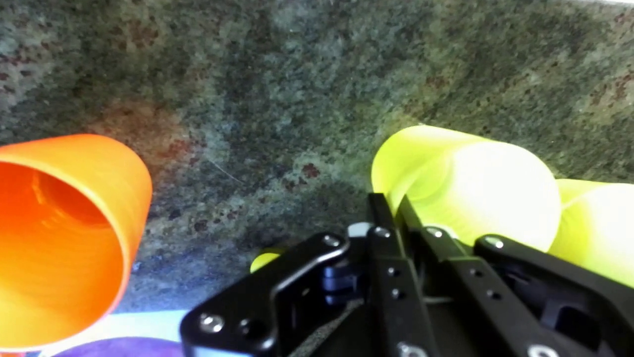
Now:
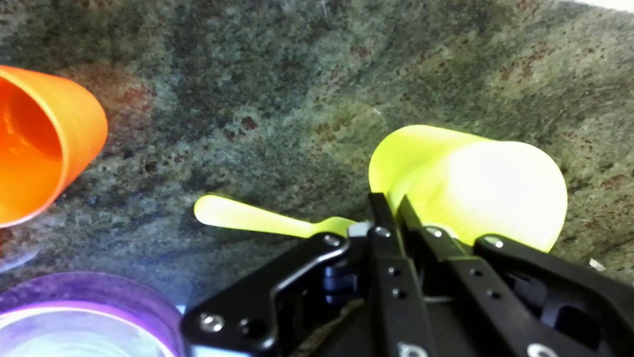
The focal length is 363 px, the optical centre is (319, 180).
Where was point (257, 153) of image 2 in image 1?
[320, 203]
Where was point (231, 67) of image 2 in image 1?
[291, 109]
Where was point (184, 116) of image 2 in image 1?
[238, 168]
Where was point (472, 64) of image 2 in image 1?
[560, 89]
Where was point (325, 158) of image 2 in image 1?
hidden
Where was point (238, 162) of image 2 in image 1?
[298, 214]
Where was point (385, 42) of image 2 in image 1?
[465, 70]
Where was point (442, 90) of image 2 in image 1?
[526, 121]
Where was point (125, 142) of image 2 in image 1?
[171, 201]
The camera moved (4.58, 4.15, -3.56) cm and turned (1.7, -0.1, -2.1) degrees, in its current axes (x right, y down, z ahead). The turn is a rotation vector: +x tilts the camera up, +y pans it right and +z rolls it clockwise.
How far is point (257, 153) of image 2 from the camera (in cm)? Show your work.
In image 1: (320, 203)
Lens distortion: small
With the camera's turn undone = (320, 203) rotated by (-1.7, 0.1, 2.1) degrees = (320, 214)
Shift in x = 320 − 257 = 63 px
Pixels from centre = 320 − 319 = 1 px
Depth = (focal length × move right − pixels from centre × move ahead) / shift = (363 × 4.58 − 1 × (-3.56)) / 63 = (1662.54 − (-3.56)) / 63 = 1666.1 / 63 = 26.4 cm
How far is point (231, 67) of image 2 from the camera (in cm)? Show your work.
In image 1: (291, 109)
Lens distortion: small
With the camera's turn undone = (291, 109) rotated by (-1.7, 0.1, 2.1) degrees = (294, 119)
Shift in x = 294 − 231 = 63 px
Pixels from centre = 294 − 319 = -25 px
Depth = (focal length × move right − pixels from centre × move ahead) / shift = (363 × 4.58 − (-25) × (-3.56)) / 63 = (1662.54 − 89) / 63 = 1573.54 / 63 = 25.0 cm
